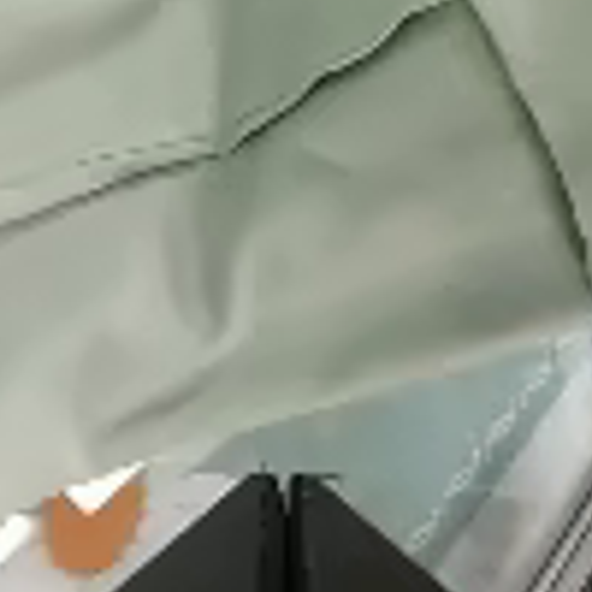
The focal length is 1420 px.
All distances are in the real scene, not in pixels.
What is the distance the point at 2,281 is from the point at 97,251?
3.3 centimetres

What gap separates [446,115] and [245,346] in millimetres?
132

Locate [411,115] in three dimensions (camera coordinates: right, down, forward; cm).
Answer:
(4.0, -6.2, 49.0)

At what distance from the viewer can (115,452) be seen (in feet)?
1.23

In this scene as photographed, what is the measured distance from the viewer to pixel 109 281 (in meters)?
0.37

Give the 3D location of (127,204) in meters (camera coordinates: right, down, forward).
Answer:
(-0.045, -0.024, 0.377)

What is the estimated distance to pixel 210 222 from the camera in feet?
1.33

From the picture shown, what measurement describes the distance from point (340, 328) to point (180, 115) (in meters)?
0.10

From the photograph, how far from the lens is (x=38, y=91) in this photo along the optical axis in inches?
13.78

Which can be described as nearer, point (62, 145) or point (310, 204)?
point (62, 145)

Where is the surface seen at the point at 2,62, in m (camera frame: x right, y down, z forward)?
(-0.070, -0.056, 0.340)

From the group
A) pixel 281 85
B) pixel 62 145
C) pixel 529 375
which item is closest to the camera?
pixel 62 145

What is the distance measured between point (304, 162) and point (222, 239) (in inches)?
1.85

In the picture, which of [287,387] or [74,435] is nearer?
[74,435]

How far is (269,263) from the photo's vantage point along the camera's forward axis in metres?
0.43

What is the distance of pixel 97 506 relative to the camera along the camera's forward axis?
0.37 metres

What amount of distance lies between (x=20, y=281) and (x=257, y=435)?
106 millimetres

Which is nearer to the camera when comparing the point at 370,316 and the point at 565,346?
the point at 370,316

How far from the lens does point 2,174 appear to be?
0.34 m

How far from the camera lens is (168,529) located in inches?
15.54

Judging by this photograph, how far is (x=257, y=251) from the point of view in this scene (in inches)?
16.67

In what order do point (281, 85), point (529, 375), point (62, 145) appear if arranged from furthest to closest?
point (529, 375)
point (281, 85)
point (62, 145)

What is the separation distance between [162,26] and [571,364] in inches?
11.03
